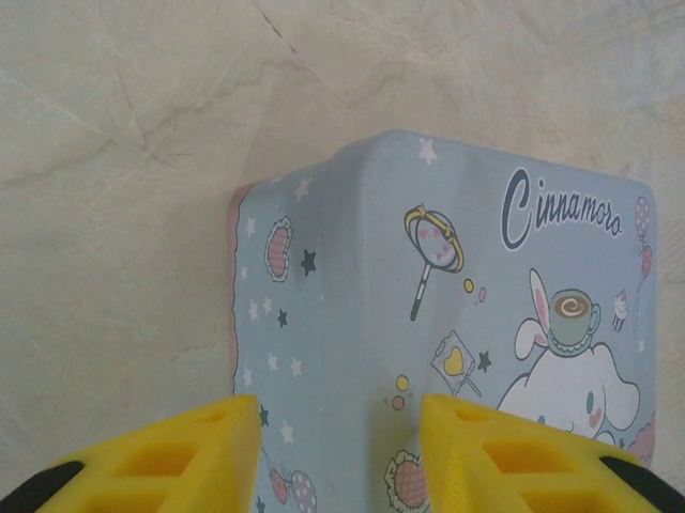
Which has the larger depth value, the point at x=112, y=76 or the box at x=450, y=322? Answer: The point at x=112, y=76 is the farther one.
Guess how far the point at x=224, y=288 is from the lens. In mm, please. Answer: Depth: 146 millimetres.
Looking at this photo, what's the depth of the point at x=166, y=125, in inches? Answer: It's 5.3 inches away.
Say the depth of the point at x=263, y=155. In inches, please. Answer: Depth: 6.1 inches.
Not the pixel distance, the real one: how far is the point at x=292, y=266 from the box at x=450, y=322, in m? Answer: Somewhere around 0.042 metres.
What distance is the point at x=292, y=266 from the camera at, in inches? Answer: Its depth is about 4.3 inches.
